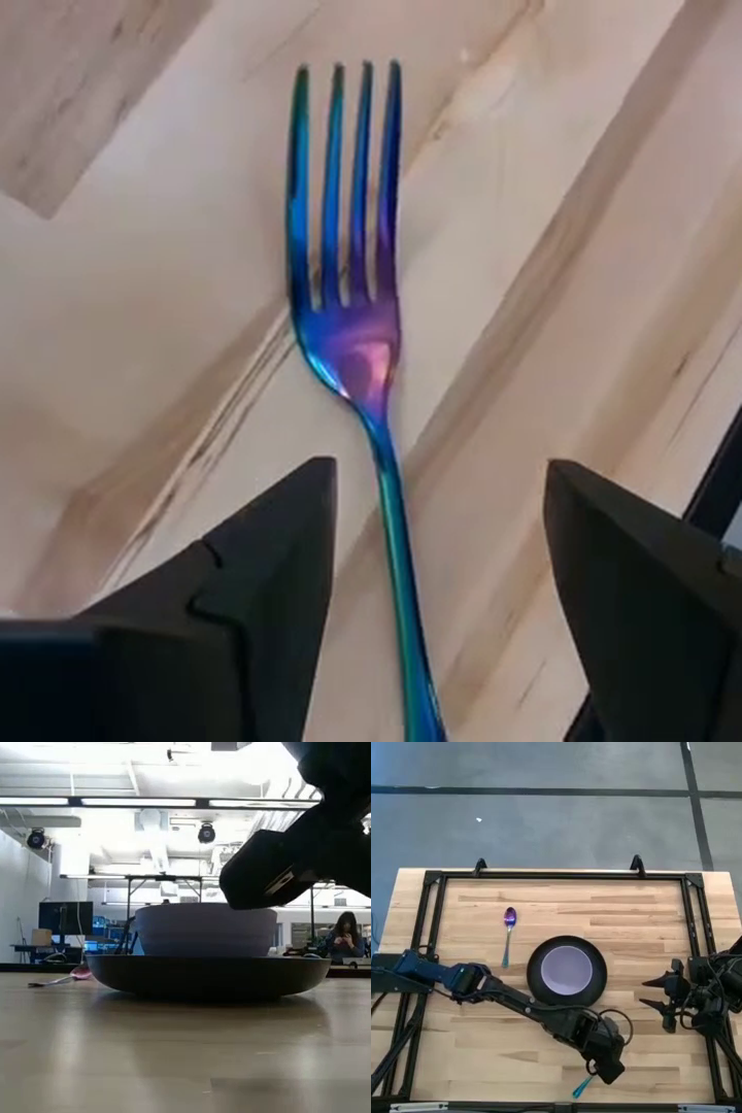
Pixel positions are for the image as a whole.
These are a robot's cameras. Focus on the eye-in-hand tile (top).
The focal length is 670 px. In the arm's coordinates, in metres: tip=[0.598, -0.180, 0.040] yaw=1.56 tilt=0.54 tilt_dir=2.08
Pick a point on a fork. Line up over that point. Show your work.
Fork: at (355, 353)
Going straight down, the gripper lands at: (348, 448)
Error right in the image ≈ 0.001 m
Error up in the image ≈ 0.021 m
Image right, in the arm's axes = (cos(yaw), sin(yaw)) = (cos(1.56), sin(1.56)) = (0.011, 1.000)
Image up, in the arm's axes = (-sin(yaw), cos(yaw)) = (-1.000, 0.011)
Move = error right × image right + error up × image up = 0.001 × (0.011, 1.000) + 0.021 × (-1.000, 0.011) = (-0.021, 0.001) m
Goal = tip + move = (0.598, -0.180) + (-0.021, 0.001) = (0.577, -0.179) m
Distance to move = √((-0.021)² + 0.001²) = 0.021 m
Lined up to begin with (within 0.02 m)? 0.021 ≥ 0.02, so no
